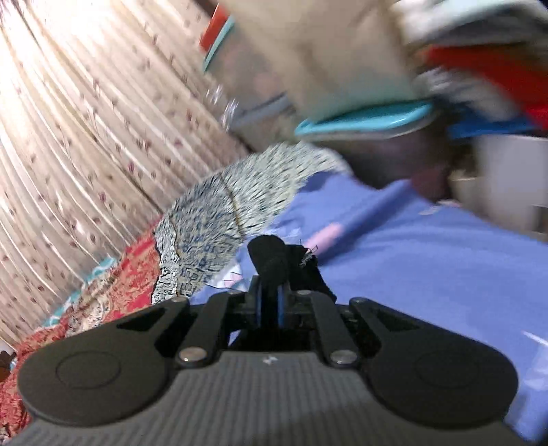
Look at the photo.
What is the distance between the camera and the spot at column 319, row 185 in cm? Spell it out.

Fifty-three centimetres

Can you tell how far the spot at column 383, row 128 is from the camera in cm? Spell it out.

Thirty-four centimetres

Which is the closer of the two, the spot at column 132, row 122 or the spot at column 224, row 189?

The spot at column 224, row 189

